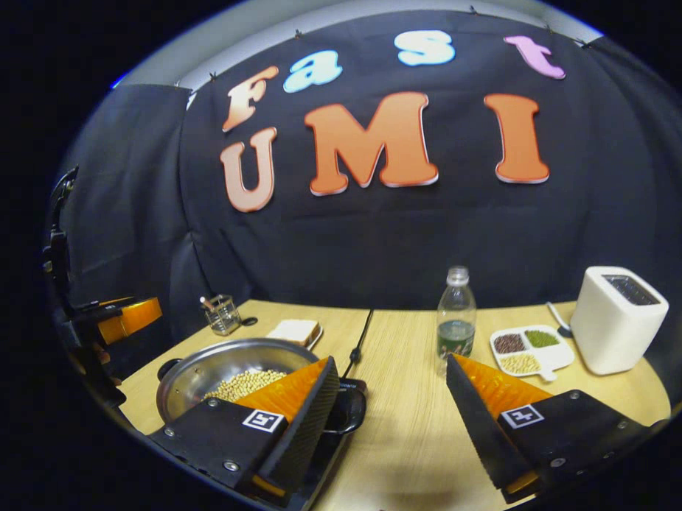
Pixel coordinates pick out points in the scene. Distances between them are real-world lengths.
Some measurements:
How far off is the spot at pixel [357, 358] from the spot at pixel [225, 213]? 854 millimeters.
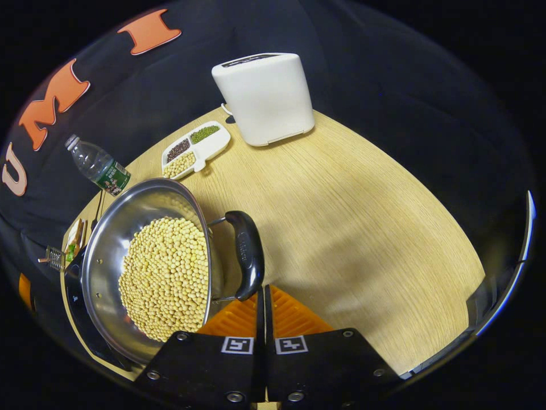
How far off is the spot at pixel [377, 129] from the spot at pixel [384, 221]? 613 millimeters.
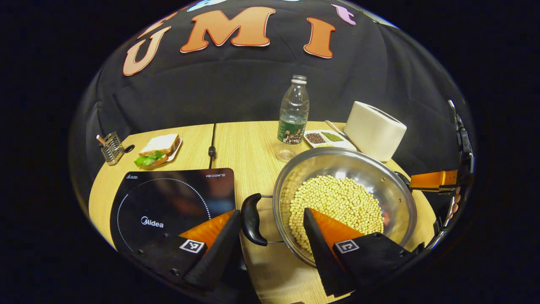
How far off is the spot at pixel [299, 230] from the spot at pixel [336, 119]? 739 millimeters.
